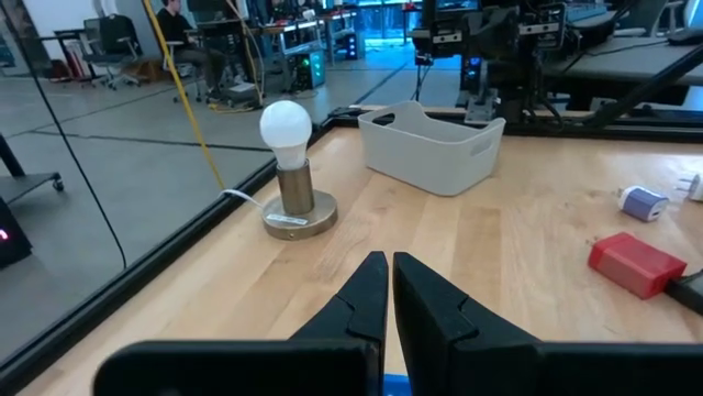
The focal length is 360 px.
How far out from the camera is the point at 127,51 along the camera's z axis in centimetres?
495.9

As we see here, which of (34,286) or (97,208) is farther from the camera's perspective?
(97,208)

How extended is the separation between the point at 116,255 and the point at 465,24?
1947 millimetres

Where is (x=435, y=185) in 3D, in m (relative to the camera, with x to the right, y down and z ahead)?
(0.114, -0.023, 0.500)

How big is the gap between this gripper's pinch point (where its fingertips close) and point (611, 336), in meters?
0.28

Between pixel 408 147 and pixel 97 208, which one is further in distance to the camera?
pixel 97 208

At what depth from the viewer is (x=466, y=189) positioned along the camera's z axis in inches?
20.25

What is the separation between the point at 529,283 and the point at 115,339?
394 mm

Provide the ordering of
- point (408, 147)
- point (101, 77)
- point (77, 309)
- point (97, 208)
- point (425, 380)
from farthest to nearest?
point (101, 77) → point (97, 208) → point (408, 147) → point (77, 309) → point (425, 380)

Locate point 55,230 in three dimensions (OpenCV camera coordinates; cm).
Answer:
(-175.1, 16.8, 205.9)

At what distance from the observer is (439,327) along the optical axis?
0.209 ft

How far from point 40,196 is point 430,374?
3.29 meters

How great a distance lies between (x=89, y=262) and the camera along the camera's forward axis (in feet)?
5.75

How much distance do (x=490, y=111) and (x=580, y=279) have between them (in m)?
0.46

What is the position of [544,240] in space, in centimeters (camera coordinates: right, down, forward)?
(21.5, 4.4, 40.1)

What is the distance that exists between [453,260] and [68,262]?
208.7cm

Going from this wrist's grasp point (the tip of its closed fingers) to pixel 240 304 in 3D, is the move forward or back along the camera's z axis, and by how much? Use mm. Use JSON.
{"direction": "forward", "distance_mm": 240}

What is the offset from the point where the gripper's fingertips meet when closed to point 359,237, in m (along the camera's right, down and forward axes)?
(-0.004, 0.024, 0.324)

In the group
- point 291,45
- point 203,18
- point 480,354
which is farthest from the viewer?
point 291,45

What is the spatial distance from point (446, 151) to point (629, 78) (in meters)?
0.62

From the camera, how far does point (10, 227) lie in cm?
181.0

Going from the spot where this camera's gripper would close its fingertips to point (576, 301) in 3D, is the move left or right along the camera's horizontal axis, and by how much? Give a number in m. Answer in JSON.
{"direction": "right", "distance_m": 0.192}

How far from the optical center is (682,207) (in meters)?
0.44

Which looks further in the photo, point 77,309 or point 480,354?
point 77,309

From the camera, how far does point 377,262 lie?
96 millimetres

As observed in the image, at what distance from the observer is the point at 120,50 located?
4.90 meters

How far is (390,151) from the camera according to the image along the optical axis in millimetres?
538
